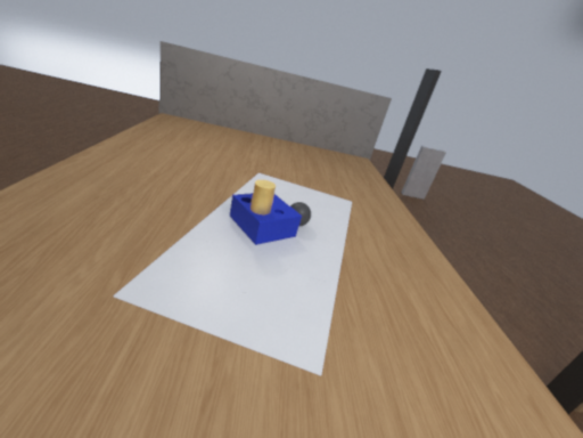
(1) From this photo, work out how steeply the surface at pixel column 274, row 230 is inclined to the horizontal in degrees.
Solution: 90°
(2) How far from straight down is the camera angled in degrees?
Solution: 62°
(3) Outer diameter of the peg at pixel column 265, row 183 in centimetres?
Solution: 5 centimeters
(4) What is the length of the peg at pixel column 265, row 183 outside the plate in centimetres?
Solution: 7 centimeters
